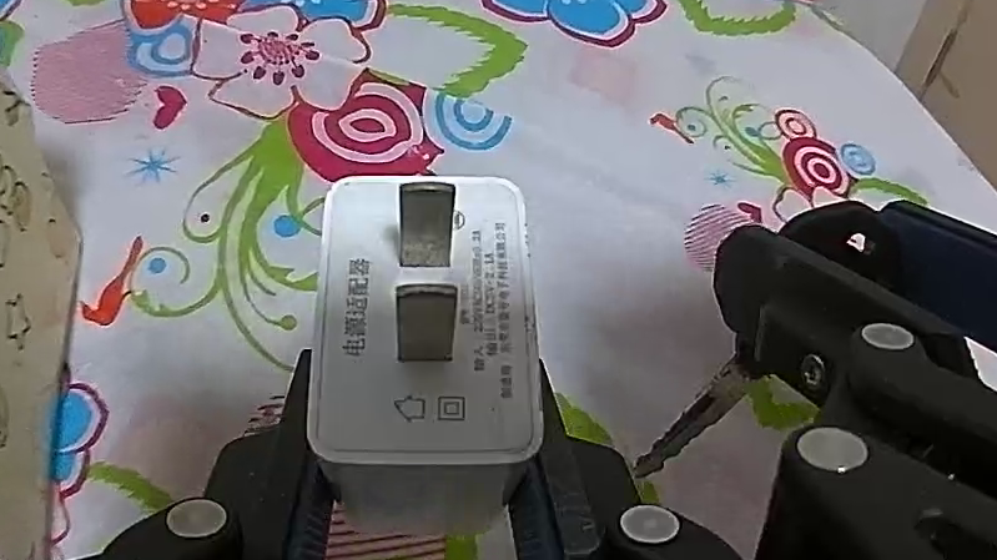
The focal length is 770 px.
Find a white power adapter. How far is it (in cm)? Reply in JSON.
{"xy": [421, 377], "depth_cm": 8.6}
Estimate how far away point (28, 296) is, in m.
0.17
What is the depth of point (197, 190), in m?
0.24
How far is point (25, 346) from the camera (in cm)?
16.7
